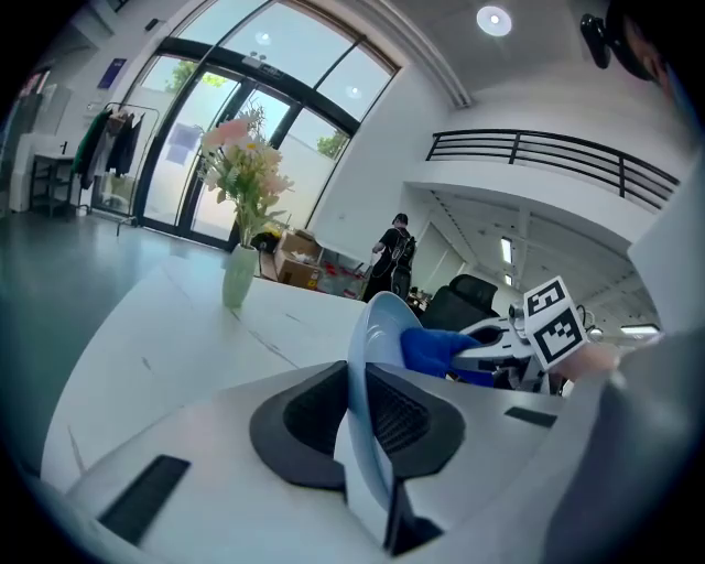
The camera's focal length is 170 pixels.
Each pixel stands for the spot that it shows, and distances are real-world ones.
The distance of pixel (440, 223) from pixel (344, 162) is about two hundred seventy-four centimetres.
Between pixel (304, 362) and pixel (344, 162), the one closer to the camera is pixel (304, 362).
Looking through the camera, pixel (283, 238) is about two hundred centimetres away.
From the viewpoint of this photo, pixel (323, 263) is two hundred twenty-two centimetres away.
